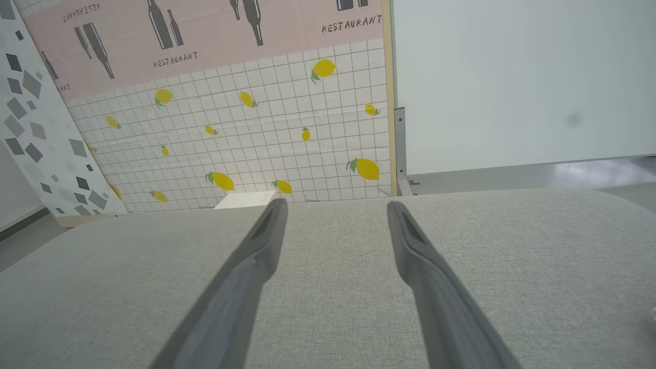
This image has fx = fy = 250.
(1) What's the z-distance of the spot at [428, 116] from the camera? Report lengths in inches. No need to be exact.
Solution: 39
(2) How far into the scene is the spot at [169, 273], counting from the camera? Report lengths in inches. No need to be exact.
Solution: 13
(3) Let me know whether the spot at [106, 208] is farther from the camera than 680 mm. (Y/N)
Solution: Y
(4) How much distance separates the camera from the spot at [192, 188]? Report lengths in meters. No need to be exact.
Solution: 1.08
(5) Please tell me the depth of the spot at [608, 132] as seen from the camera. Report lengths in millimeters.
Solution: 921
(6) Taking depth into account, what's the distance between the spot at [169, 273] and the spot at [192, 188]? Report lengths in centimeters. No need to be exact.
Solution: 85
